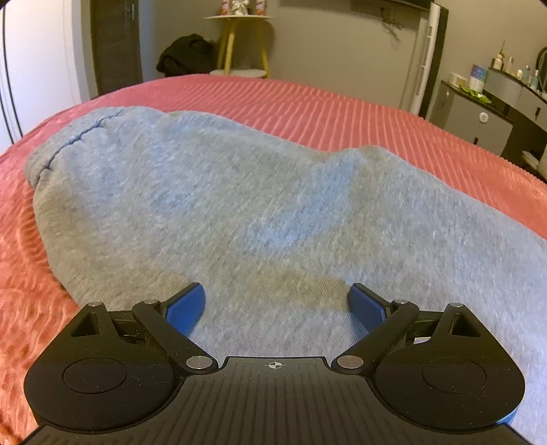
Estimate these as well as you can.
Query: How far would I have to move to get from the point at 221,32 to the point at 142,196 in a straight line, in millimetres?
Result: Just about 1944 mm.
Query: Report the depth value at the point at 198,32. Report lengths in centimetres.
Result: Approximately 151.1 cm.
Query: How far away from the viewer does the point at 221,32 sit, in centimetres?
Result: It's about 147.1 cm away.
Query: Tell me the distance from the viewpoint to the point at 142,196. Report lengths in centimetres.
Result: Maybe 17.8 cm.
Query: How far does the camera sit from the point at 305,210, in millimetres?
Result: 184 mm from the camera.
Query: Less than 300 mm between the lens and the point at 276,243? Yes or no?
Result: Yes.
